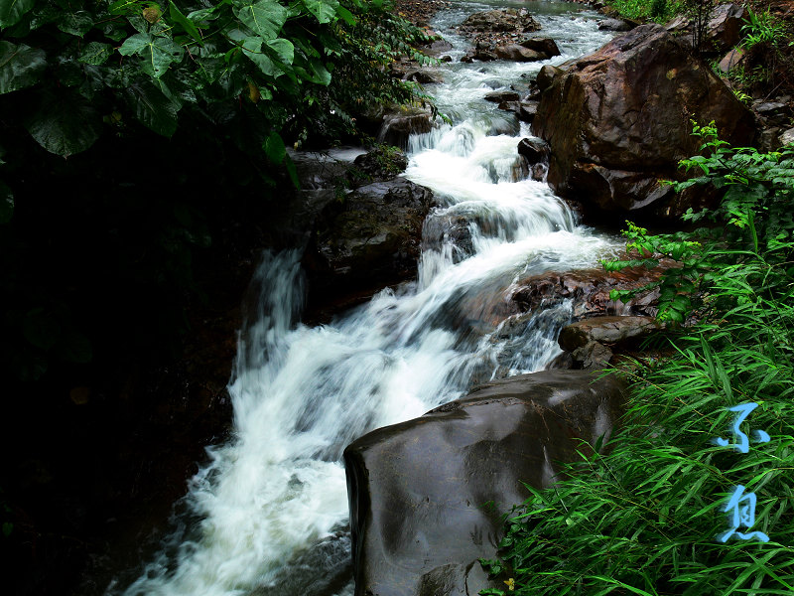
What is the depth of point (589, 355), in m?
3.709
